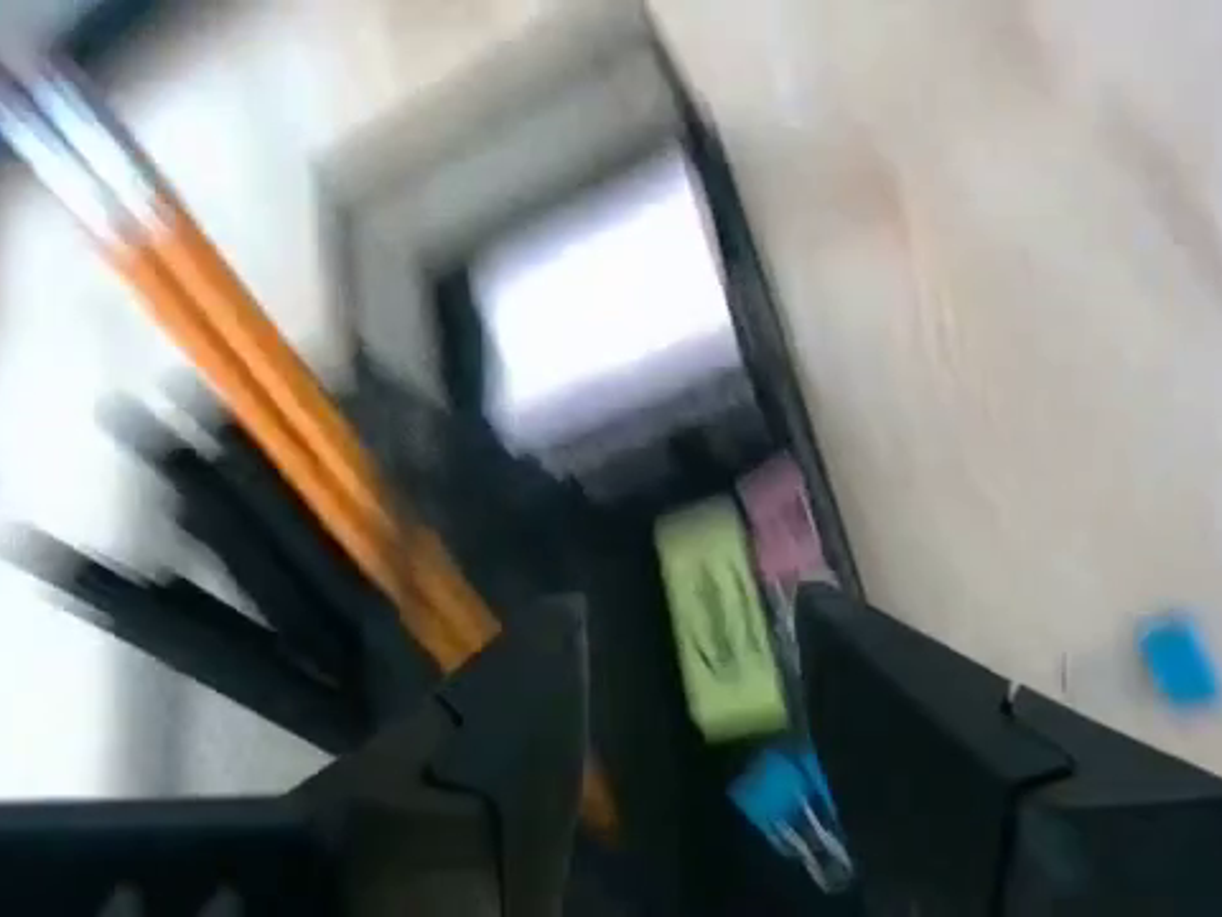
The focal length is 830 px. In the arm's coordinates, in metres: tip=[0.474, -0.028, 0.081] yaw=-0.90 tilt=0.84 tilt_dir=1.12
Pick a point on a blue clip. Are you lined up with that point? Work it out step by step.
Blue clip: at (782, 790)
Where the gripper would land, going straight down: (831, 690)
Error right in the image ≈ -0.009 m
Error up in the image ≈ -0.021 m
Image right, in the arm's axes = (cos(yaw), sin(yaw)) = (cos(-0.90), sin(-0.90)) = (0.622, -0.783)
Image up, in the arm's axes = (-sin(yaw), cos(yaw)) = (0.783, 0.622)
Move = error right × image right + error up × image up = -0.009 × (0.622, -0.783) + (-0.021) × (0.783, 0.622) = (-0.022, -0.006) m
Target = tip + move = (0.474, -0.028) + (-0.022, -0.006) = (0.452, -0.034) m
Length of the move = √((-0.022)² + (-0.006)²) = 0.023 m
Lined up (within 0.02 m)? 0.023 ≥ 0.02, so no
